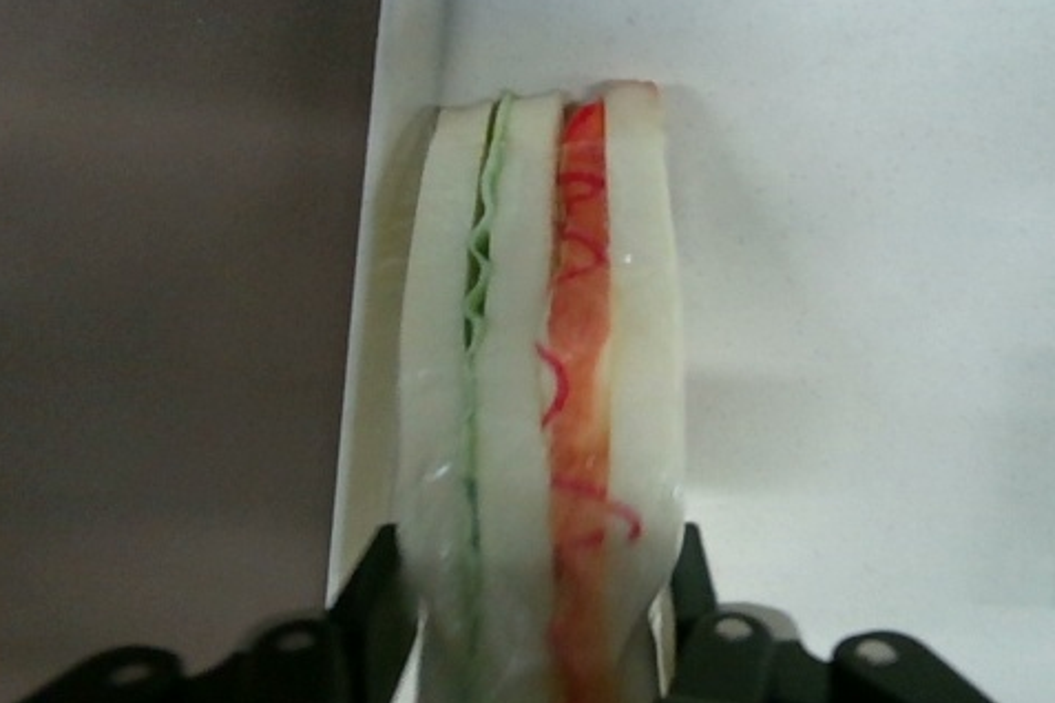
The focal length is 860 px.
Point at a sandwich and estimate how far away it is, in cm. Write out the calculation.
Pixel: (545, 396)
Edges: (399, 416), (684, 416)
Size in pixels = 684 − 399 = 285 px
True size ≈ 4.3 cm
Distance = focal length × true size ÷ size in pixels = 860 × 4.3 ÷ 285 = 13.0 cm
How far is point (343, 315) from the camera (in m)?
0.202
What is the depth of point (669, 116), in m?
0.185
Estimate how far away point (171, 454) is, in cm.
21.4
